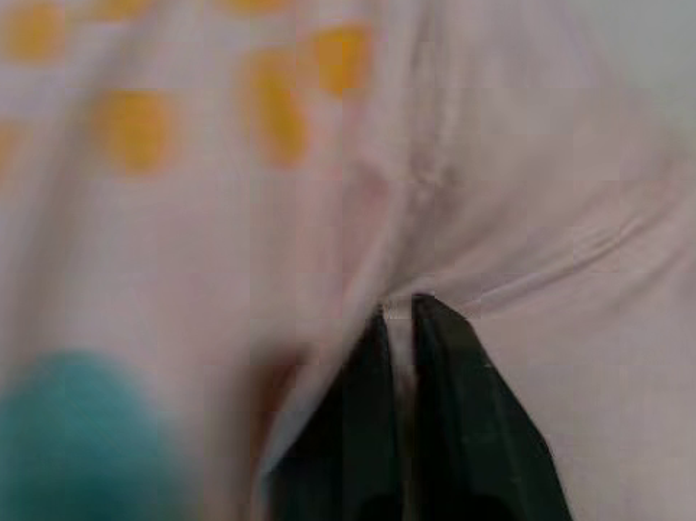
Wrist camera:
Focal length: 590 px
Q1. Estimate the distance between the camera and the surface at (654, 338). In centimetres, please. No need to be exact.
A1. 10

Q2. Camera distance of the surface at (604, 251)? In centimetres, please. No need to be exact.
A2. 11

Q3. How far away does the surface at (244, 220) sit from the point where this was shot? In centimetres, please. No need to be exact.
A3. 9

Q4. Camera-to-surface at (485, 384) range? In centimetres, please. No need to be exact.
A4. 8

